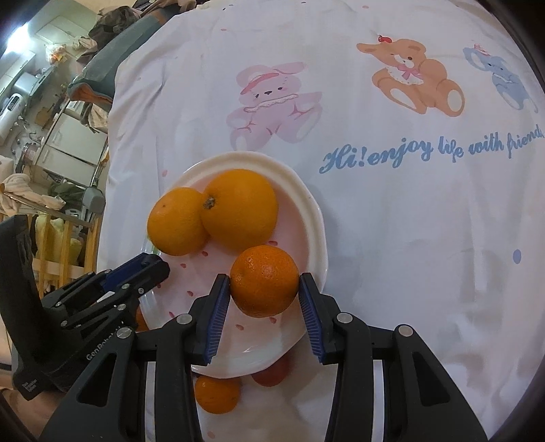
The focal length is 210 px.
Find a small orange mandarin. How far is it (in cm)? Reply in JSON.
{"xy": [264, 281], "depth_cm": 10.8}
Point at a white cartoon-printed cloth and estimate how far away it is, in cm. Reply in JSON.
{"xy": [392, 218], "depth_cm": 12.3}
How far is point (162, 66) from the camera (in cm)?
33.8
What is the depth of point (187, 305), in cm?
19.0
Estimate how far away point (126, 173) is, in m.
0.26
